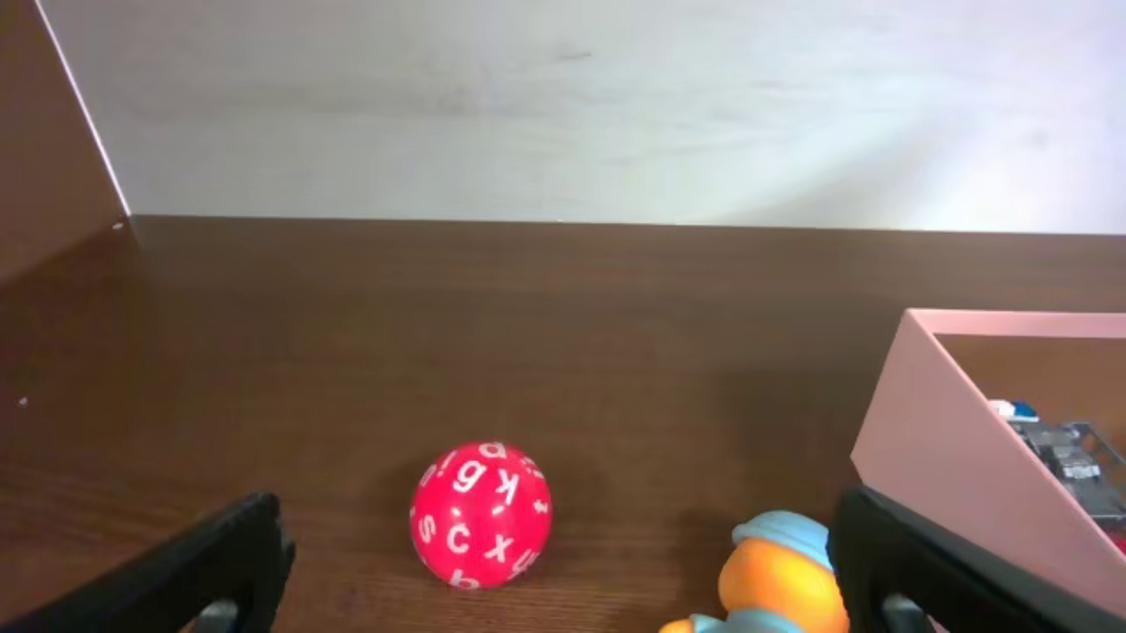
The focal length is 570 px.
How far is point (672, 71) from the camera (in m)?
0.544
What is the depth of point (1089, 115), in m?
0.532
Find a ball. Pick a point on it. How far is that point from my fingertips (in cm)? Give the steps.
Where the fingertips would meet: pixel (559, 520), depth: about 9.5 cm
Ball: pixel (482, 498), depth: about 23.9 cm
Forward = object depth - fingertip depth = 23.9 - 9.5 = 14.4 cm
Right of the fingertips: about -3.4 cm
Down from the fingertips: about 4.2 cm
Straight-line distance = sqrt(forward^2 + right^2 + down^2) = sqrt(14.4^2 + (-3.4)^2 + 4.2^2) = 15.4 cm
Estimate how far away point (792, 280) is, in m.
0.511
